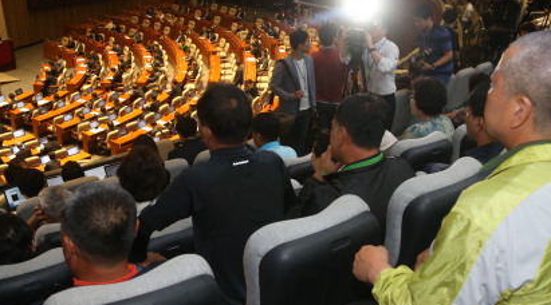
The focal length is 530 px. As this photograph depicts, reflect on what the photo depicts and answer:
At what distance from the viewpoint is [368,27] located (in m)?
5.03

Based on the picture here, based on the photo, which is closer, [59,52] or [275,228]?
[275,228]

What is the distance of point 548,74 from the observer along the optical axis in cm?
112

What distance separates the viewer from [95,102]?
33.8 ft

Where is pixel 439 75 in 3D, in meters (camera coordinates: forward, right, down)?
(5.06, 1.58, -0.74)

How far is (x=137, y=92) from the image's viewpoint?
10.4 meters

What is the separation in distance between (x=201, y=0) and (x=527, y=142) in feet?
61.5

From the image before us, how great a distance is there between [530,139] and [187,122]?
13.0 feet

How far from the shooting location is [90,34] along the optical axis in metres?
15.3

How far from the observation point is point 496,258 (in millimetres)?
1061

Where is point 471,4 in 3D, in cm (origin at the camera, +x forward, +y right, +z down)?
(847, 319, -241)

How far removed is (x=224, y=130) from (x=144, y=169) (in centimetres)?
92

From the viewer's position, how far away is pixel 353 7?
606 inches

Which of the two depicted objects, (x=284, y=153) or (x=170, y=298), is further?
(x=284, y=153)

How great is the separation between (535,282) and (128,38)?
14.2 meters

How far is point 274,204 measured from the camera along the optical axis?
206cm

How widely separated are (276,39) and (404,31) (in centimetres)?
375

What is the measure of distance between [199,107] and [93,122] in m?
7.52

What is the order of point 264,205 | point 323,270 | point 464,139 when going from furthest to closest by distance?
point 464,139 → point 264,205 → point 323,270

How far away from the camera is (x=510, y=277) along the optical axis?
1.07m

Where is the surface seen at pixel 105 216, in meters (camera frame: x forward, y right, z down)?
(1.58, -0.49, 0.18)

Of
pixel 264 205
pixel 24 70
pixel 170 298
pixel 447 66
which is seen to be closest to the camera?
pixel 170 298

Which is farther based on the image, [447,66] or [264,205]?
[447,66]
